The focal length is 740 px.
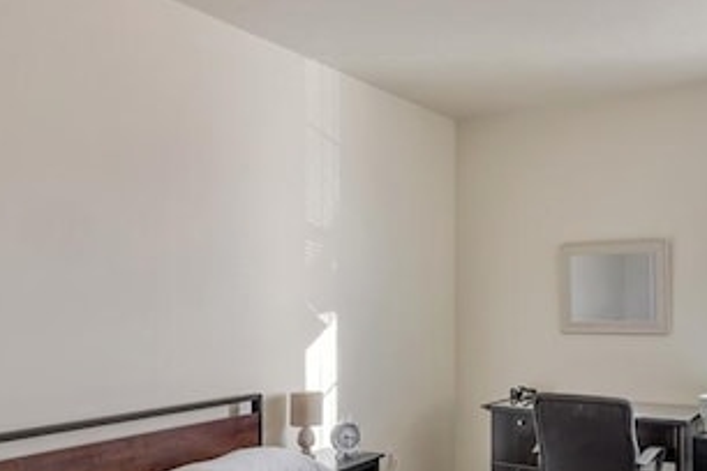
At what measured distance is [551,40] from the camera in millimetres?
3561

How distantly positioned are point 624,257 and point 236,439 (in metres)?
2.54

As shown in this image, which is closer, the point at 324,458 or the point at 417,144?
the point at 324,458

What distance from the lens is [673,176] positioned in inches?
166

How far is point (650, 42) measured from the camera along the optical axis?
11.6 feet

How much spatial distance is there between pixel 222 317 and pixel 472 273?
215 centimetres

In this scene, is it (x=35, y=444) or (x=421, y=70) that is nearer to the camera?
(x=35, y=444)

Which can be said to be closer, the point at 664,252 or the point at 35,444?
the point at 35,444

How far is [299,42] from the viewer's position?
147 inches

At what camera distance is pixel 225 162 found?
350cm

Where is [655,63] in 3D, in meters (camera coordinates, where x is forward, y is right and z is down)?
(3.84, 1.60, -0.90)

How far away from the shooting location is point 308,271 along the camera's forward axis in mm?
3922

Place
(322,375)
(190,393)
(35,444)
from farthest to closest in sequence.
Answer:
1. (322,375)
2. (190,393)
3. (35,444)

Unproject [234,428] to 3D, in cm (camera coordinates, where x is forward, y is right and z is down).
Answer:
(334, -53, 88)

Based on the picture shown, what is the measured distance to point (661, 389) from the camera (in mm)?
4149

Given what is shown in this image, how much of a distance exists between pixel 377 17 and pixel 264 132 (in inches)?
31.2

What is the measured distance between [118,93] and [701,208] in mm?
3122

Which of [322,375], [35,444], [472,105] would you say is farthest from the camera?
[472,105]

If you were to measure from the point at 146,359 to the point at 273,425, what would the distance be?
0.85 metres

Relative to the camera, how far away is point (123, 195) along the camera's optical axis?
3052 millimetres

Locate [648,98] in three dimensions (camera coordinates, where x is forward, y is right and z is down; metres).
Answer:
(4.35, 1.78, -0.82)

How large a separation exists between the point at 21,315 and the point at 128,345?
1.44 ft

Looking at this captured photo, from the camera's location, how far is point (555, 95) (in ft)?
14.8
